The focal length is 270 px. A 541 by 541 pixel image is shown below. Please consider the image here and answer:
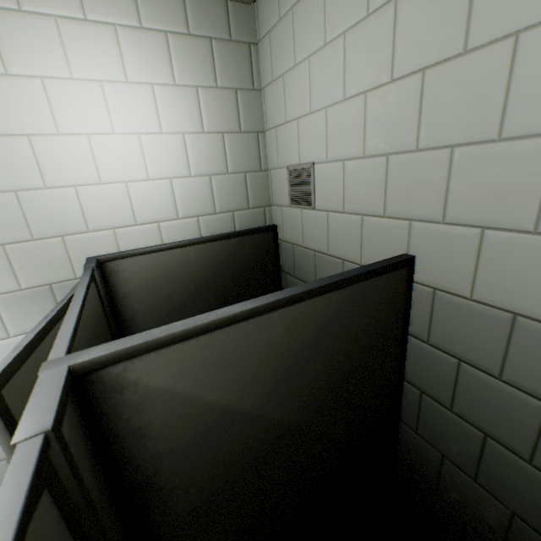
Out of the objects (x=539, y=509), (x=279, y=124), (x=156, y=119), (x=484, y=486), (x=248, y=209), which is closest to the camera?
(x=539, y=509)

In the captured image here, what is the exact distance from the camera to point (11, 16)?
1195 mm

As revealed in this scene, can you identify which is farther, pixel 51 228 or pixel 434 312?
pixel 51 228

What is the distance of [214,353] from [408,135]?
101 cm

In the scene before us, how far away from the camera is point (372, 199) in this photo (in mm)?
1202

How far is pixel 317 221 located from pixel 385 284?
26.3 inches

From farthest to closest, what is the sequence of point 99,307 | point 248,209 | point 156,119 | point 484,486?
1. point 248,209
2. point 156,119
3. point 99,307
4. point 484,486

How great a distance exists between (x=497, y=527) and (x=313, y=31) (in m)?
2.23

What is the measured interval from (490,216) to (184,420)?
3.57ft

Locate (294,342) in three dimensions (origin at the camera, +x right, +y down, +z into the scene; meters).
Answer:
(0.08, 0.24, 0.88)

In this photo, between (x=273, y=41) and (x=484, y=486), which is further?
(x=273, y=41)

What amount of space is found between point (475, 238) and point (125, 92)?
177 centimetres

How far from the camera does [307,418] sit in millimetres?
1010

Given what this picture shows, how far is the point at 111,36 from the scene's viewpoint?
4.49ft

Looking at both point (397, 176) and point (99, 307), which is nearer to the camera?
point (397, 176)

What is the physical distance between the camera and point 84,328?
1.12 m

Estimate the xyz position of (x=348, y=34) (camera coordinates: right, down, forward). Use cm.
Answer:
(32, -97, 112)

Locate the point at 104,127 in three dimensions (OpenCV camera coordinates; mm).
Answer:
(-889, -767, 1447)

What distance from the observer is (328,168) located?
1401 mm

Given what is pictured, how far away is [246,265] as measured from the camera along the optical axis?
6.40ft

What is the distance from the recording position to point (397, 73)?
976 millimetres

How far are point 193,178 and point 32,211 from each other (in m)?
0.86

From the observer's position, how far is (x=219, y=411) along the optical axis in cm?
81
